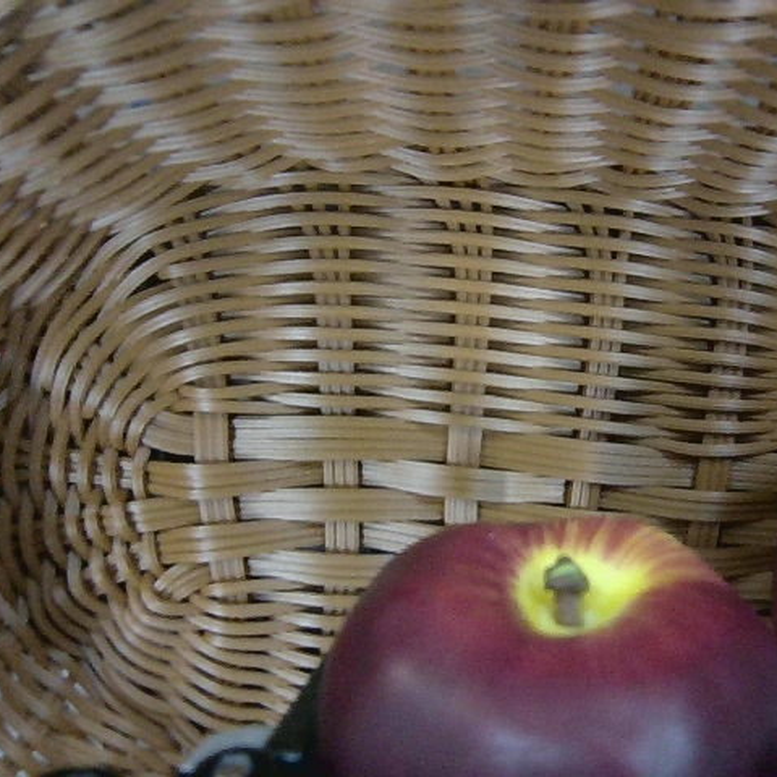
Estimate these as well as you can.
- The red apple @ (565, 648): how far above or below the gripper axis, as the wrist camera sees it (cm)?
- 2.5 cm up
